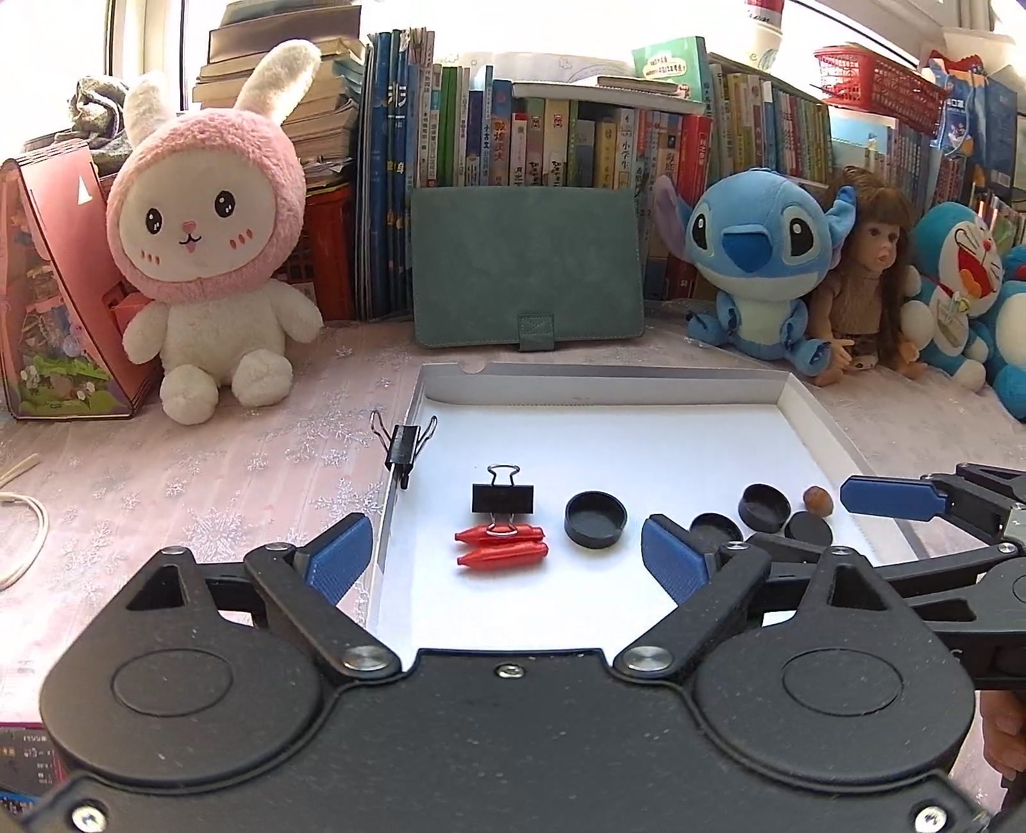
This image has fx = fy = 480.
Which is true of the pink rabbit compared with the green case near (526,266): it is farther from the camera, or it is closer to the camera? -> Closer
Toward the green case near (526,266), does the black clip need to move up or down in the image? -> Up
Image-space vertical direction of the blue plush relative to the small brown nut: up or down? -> Up
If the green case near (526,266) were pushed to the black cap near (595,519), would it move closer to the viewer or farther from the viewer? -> Closer
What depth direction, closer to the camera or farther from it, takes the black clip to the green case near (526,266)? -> Farther
